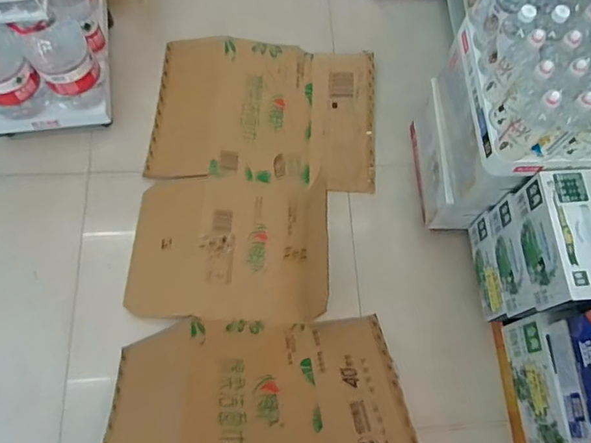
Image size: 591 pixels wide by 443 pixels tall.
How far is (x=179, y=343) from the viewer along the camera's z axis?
123.6 centimetres

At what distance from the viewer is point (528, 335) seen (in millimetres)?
1171

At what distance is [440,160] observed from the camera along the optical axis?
1.298m

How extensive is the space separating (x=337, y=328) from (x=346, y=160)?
0.534 m

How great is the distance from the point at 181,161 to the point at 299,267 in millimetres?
480

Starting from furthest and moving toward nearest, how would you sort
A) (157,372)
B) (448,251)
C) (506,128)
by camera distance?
1. (448,251)
2. (157,372)
3. (506,128)

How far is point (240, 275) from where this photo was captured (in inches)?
54.47

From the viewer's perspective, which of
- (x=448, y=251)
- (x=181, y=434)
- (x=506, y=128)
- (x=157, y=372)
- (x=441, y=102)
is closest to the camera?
(x=506, y=128)

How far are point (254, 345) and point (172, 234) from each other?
38.9cm

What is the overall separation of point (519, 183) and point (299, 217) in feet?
2.116

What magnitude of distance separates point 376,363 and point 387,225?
46.7 cm

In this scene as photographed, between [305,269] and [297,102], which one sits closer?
[305,269]

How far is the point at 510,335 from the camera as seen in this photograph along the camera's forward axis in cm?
125.4

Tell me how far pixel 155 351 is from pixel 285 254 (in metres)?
0.430

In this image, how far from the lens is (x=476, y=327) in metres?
1.422

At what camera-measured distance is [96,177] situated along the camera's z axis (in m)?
1.548

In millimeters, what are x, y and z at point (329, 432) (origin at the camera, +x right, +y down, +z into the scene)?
(78, 468, 1092)

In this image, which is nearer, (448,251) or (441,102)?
(441,102)

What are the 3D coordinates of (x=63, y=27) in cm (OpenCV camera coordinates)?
(-57.2, -48.1, 126.5)

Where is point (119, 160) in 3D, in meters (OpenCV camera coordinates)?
(-0.560, -0.196, 1.622)

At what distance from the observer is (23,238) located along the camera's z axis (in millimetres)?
1478

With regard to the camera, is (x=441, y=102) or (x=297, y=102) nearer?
(x=441, y=102)

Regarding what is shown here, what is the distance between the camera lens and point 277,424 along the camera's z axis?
42.82 inches
